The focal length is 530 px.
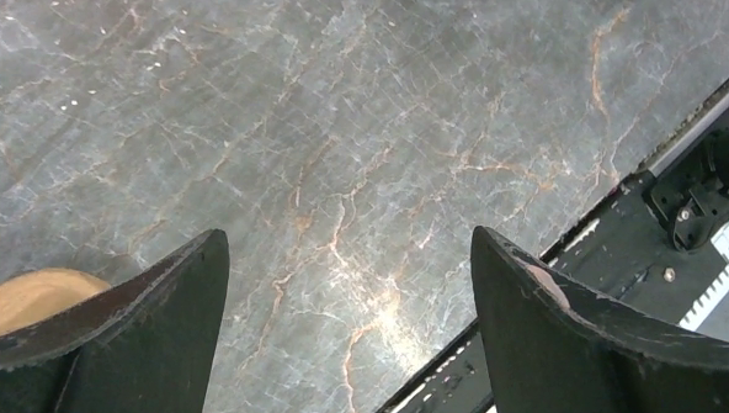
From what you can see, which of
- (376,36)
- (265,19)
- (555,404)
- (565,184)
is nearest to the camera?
(555,404)

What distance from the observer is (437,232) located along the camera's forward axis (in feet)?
1.350

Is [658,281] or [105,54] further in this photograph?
[658,281]

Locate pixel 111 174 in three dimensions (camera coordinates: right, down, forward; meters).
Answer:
(-0.168, -0.021, 0.349)

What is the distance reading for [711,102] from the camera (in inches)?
20.61

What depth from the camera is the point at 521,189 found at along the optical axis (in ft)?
1.444

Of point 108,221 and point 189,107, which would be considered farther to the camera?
point 189,107

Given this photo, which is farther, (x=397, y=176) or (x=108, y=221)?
(x=397, y=176)

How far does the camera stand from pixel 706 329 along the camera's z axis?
46.8 centimetres

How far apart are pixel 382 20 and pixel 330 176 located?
14.1cm

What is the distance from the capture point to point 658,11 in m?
0.523

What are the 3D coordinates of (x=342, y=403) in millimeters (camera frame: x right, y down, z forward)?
(-15, 134, 370)

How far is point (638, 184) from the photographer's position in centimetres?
47.6

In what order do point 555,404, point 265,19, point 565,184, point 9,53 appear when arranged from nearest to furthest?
point 555,404
point 9,53
point 265,19
point 565,184

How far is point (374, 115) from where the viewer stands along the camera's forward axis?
412mm

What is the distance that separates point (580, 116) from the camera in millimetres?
471

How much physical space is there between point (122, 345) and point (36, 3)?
36.6 cm

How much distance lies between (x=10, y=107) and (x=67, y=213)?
79 mm

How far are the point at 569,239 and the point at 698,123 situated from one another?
194 mm

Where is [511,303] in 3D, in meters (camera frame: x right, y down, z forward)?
(0.030, 0.020, 0.112)

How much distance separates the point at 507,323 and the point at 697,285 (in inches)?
17.45

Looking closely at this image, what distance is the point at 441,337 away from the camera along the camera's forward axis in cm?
39.8

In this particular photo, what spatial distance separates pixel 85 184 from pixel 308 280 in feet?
0.528
